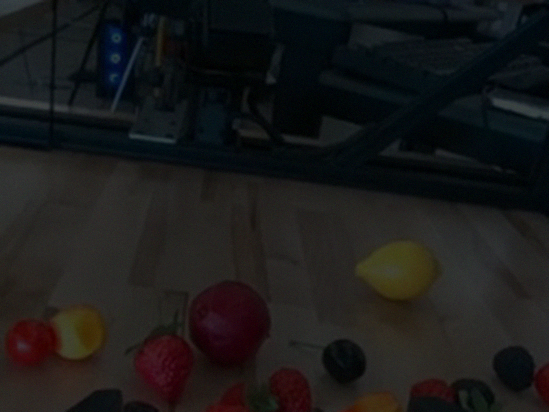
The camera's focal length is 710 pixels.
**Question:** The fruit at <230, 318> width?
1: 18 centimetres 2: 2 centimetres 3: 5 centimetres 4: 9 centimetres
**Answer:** 3: 5 centimetres

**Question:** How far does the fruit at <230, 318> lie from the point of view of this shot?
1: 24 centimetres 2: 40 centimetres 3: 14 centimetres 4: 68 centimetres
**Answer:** 2: 40 centimetres

